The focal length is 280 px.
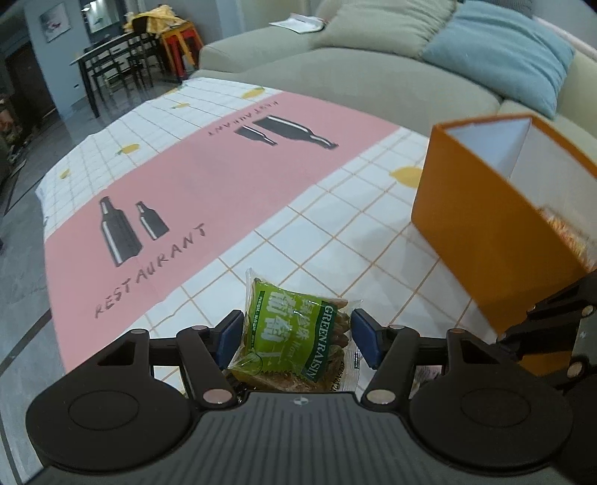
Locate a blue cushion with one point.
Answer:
[496, 49]

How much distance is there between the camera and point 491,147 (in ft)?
0.801

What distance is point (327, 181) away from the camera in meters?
0.334

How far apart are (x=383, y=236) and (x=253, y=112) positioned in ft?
1.219

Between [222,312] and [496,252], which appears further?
[222,312]

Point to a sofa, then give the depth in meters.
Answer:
(336,75), 0.599 meters

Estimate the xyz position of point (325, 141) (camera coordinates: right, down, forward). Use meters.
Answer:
(0.038, -0.161, 0.393)

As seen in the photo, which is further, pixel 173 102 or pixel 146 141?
pixel 173 102

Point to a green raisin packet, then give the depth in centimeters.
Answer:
(295, 336), 12.9 centimeters

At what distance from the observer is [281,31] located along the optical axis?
856 mm

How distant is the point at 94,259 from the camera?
11.41 inches

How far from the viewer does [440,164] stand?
0.671 ft

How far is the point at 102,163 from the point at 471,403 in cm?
64.4

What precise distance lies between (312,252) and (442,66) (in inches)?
29.44

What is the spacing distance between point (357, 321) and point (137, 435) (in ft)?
0.356

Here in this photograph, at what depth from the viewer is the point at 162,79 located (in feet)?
8.044

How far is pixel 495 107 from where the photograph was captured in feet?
1.595

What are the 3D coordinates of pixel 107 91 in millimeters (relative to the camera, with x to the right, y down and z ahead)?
(-2750, -2260, 2786)

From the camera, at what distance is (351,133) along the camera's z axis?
0.404 meters

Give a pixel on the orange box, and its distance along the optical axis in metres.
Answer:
(485, 231), 0.181 metres

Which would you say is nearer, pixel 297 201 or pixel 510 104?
pixel 297 201
